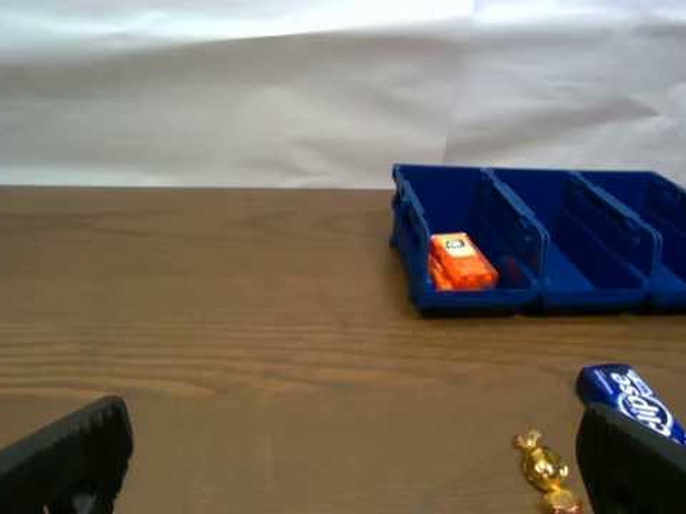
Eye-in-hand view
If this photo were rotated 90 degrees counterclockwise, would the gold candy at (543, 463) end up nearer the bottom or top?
Top.
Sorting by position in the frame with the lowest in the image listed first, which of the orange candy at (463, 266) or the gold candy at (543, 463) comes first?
The gold candy.
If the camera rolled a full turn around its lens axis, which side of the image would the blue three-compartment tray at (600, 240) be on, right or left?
Right.
